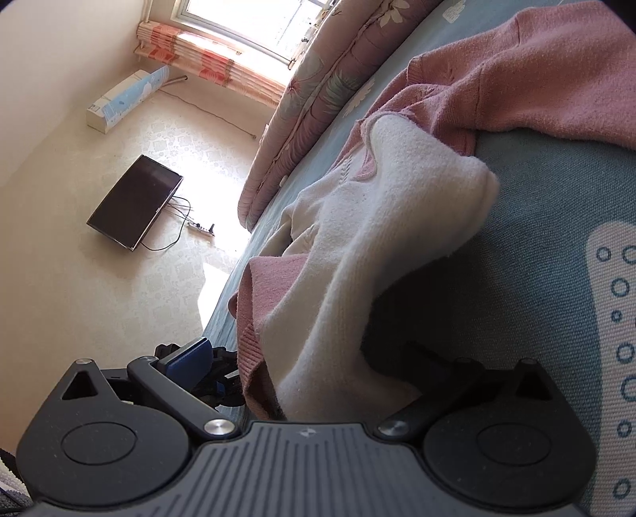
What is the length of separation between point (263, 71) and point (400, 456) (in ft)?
9.366

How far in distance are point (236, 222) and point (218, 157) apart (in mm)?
671

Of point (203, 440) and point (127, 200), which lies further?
point (127, 200)

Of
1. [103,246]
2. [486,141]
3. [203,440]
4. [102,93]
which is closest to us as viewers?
[203,440]

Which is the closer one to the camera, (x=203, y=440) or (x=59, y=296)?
(x=203, y=440)

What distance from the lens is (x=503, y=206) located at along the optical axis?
136 mm

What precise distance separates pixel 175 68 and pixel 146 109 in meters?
0.615

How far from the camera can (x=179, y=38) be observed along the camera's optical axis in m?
1.902

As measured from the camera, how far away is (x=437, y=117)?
0.187 metres

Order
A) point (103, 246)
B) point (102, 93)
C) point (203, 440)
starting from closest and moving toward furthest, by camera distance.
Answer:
1. point (203, 440)
2. point (103, 246)
3. point (102, 93)

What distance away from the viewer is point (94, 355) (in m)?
1.466

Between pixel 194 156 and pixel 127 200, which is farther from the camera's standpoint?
pixel 194 156

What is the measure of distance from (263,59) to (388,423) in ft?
9.761

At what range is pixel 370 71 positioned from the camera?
0.725 m

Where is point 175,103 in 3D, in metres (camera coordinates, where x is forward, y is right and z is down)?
(2.330, -1.306, -1.670)

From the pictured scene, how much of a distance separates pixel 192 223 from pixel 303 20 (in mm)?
1983

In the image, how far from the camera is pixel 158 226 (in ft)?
6.388

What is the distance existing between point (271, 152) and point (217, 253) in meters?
1.107

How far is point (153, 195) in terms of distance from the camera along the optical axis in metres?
1.891

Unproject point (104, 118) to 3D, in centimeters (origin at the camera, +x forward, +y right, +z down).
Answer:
(173.9, -167.8, -127.6)

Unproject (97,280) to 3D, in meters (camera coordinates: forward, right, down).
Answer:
(1.622, -1.422, 0.044)

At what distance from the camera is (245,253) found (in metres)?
1.256

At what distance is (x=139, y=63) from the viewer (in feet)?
7.173
